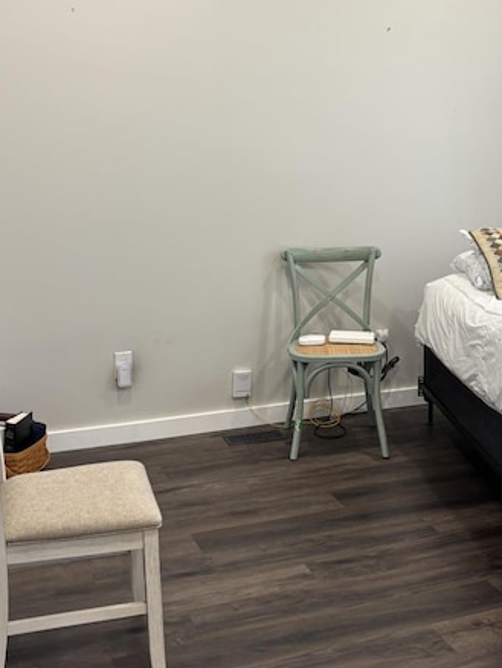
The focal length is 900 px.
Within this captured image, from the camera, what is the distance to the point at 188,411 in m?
4.20

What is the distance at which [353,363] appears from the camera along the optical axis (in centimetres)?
386

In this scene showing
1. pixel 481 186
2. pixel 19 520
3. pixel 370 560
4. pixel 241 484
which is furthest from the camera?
pixel 481 186

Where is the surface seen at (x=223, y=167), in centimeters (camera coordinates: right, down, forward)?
(-12, -75, 402)

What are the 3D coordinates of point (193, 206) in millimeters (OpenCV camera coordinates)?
(-258, -570, 4013)

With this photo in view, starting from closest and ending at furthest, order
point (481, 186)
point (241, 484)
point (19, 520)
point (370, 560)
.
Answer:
1. point (19, 520)
2. point (370, 560)
3. point (241, 484)
4. point (481, 186)

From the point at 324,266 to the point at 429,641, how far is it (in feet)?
6.67

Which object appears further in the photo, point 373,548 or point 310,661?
point 373,548

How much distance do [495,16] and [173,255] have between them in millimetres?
1975

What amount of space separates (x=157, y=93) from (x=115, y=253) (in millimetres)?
721

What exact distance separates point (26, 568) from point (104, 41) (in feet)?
6.91

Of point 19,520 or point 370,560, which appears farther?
point 370,560

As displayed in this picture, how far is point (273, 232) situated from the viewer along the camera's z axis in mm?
4153

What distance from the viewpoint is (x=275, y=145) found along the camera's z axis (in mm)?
4074

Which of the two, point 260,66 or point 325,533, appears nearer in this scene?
point 325,533

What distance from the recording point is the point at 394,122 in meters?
4.22

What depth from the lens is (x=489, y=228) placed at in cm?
435

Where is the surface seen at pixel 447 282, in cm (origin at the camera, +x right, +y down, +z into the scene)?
(88, -23, 400)

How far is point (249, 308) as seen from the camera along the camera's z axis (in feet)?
13.7

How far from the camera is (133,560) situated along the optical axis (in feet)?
8.41

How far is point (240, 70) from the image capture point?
3.96 meters

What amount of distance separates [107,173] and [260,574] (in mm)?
1824

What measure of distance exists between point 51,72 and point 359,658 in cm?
255
